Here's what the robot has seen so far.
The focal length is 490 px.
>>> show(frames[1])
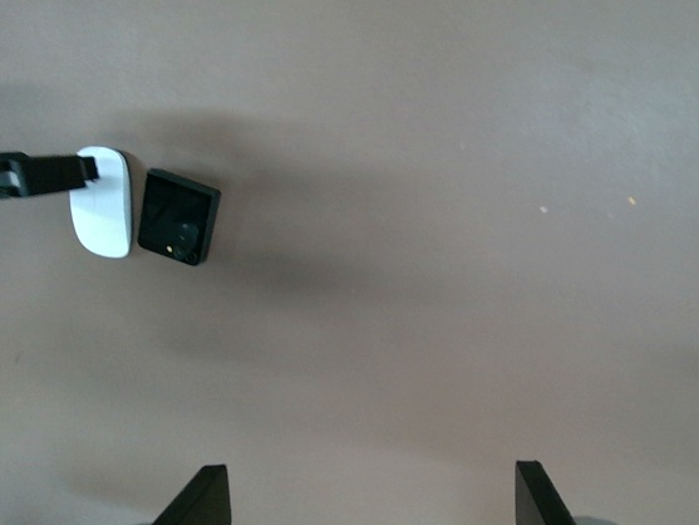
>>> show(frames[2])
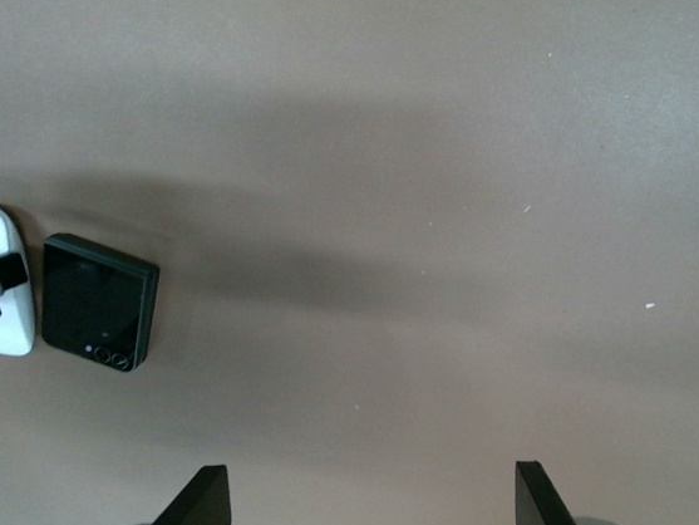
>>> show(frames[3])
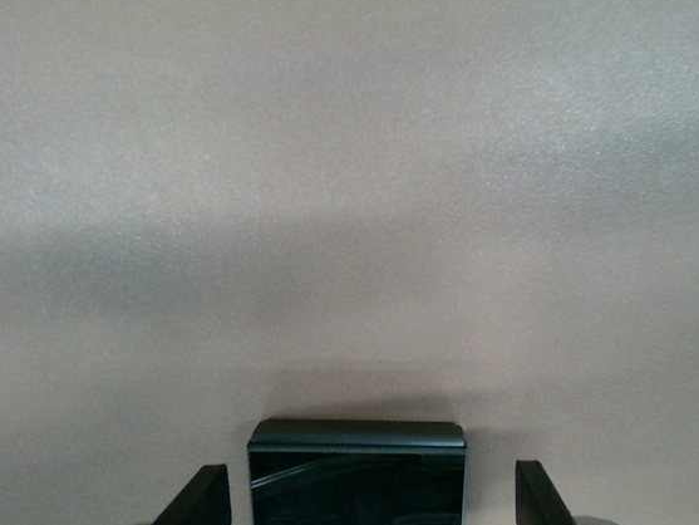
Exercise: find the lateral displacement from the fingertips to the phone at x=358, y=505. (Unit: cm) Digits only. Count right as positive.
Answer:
-0.5
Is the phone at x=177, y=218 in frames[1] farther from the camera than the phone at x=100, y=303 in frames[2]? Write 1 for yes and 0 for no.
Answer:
1
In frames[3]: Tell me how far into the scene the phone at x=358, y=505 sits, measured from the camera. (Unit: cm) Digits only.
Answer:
16.2
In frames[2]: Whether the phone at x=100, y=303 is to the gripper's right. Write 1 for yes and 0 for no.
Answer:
0
